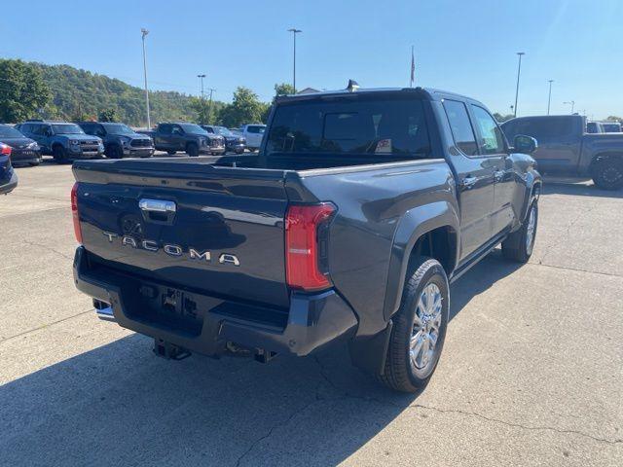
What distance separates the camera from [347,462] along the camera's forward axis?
2557 millimetres

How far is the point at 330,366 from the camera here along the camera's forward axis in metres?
3.58

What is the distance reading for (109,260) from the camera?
3098 mm

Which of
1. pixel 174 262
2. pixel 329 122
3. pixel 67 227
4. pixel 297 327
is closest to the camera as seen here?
pixel 297 327

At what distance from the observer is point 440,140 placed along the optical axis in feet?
12.1

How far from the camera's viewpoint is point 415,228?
2916 mm

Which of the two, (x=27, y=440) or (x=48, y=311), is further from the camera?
(x=48, y=311)

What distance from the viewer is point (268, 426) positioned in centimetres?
287

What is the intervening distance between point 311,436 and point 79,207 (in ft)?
6.68

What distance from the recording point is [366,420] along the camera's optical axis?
2.93 m

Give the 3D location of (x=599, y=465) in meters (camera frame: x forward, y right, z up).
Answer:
(2.52, 1.47, -1.19)

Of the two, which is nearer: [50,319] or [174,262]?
[174,262]

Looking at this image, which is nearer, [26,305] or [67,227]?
[26,305]

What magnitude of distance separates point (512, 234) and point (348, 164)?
3.09 metres

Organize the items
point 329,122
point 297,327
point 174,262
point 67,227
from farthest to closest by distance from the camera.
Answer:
1. point 67,227
2. point 329,122
3. point 174,262
4. point 297,327

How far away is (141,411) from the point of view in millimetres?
3025

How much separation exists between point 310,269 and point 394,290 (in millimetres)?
706

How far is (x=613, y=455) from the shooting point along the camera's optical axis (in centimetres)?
260

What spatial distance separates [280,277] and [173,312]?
0.83 meters

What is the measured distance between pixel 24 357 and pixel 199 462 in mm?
1907

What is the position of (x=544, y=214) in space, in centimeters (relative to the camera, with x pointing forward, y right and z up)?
(995, 471, 38)

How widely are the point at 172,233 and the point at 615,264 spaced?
19.5 feet

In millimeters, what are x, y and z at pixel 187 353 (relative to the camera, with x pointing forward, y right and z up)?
(2979, -751, -728)
